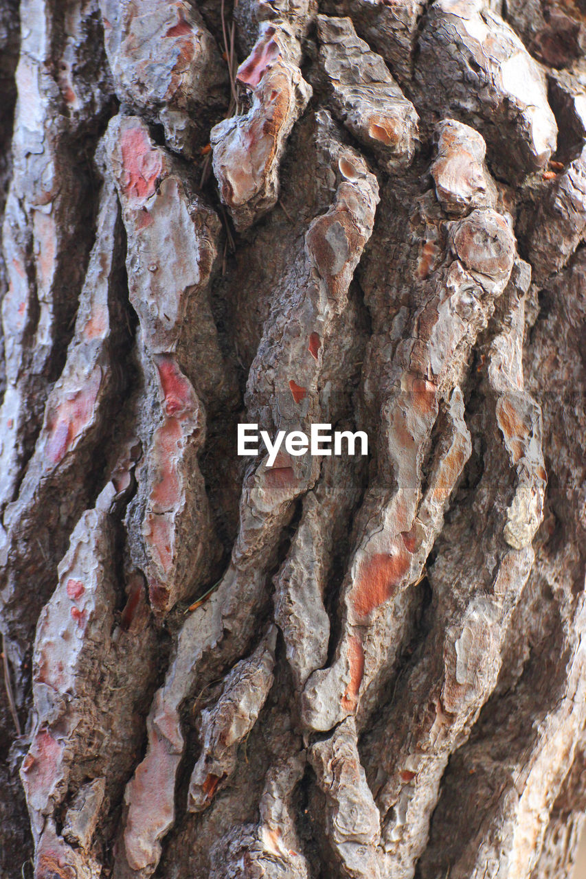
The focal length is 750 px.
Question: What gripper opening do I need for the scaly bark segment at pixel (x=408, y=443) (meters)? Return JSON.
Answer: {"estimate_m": 0.042}

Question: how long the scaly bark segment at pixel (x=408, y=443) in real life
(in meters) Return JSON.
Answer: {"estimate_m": 0.260}

